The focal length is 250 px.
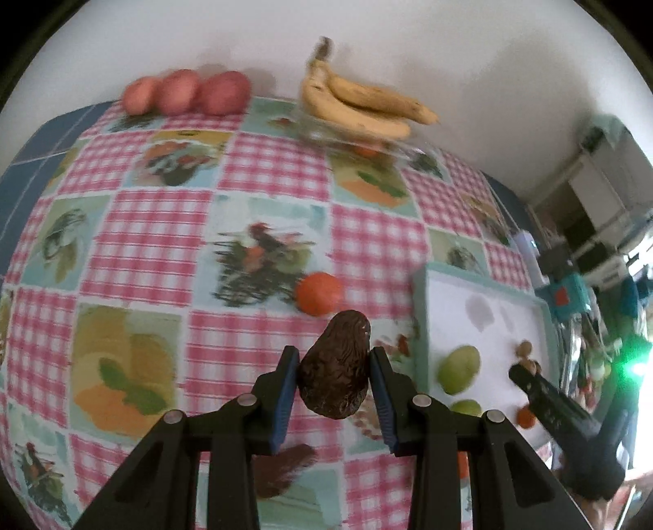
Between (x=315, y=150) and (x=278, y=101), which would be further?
(x=278, y=101)

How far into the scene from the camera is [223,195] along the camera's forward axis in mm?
225

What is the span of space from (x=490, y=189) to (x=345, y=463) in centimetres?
56.8

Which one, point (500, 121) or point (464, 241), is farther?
point (500, 121)

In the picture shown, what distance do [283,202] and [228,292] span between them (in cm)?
10.9

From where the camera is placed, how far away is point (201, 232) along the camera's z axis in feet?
0.673

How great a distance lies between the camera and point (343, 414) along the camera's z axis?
0.108 m

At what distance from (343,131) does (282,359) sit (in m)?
0.271

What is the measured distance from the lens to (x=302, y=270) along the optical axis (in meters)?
0.224

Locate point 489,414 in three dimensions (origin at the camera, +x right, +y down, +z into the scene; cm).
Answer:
(5.1, 4.1, 6.2)

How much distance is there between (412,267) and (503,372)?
18.7 centimetres

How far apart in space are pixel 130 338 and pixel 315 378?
162 mm

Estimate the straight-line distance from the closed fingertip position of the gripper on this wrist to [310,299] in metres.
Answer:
0.067

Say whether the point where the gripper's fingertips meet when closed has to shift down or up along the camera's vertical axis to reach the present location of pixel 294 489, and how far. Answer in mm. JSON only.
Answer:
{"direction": "down", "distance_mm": 122}

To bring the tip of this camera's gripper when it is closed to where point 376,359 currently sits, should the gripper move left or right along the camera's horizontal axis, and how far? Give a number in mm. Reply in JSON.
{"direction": "right", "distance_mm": 20}

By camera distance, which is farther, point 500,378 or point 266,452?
point 500,378

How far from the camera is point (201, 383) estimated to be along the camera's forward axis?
0.523 ft

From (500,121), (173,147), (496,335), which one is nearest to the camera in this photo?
(173,147)

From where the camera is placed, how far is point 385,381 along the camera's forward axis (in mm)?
86

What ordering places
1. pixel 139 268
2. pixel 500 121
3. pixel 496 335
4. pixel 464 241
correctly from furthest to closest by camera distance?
pixel 500 121
pixel 464 241
pixel 496 335
pixel 139 268

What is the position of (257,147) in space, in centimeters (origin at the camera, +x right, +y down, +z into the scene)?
(-9.0, -17.2, 26.7)

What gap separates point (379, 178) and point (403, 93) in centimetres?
21.3

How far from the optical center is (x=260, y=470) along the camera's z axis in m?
0.127

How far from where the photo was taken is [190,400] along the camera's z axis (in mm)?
151

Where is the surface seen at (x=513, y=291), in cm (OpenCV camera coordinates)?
(25.7, 0.6, 28.6)

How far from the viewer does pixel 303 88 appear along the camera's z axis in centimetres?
22.8

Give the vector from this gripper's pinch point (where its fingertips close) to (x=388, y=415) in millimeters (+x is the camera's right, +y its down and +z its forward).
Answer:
(19, 7, -58)
